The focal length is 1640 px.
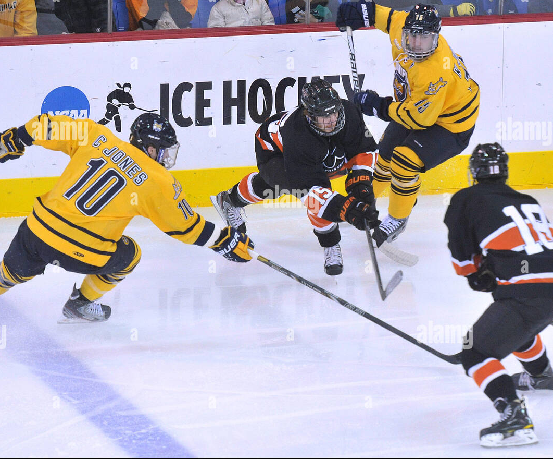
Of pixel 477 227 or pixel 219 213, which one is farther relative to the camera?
pixel 219 213

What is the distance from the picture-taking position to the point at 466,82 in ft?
25.9

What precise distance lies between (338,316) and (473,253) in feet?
6.47

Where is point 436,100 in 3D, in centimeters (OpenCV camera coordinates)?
(74, -60, 761)

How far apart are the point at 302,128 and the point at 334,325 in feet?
3.50

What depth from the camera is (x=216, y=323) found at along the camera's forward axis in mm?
6918

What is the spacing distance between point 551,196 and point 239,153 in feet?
6.40

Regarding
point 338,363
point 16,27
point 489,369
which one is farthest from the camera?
point 16,27

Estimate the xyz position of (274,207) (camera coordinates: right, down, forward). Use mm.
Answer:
(-14, -134, 9953)

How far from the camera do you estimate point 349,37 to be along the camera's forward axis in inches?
339

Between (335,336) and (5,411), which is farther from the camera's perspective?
(335,336)

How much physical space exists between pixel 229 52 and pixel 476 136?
5.55 ft

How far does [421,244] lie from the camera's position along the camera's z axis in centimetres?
866

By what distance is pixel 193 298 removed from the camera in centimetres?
747

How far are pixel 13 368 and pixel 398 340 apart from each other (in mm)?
1509

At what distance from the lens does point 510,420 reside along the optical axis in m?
4.72

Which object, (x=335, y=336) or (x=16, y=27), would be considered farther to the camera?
(x=16, y=27)

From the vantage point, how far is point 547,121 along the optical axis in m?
10.3

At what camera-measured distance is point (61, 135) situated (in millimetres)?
6104

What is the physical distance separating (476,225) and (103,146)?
1.70 m

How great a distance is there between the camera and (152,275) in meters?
8.01

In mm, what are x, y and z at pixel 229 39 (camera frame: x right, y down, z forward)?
(-275, -1105, 9570)

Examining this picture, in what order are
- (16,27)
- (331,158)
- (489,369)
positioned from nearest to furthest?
(489,369), (331,158), (16,27)
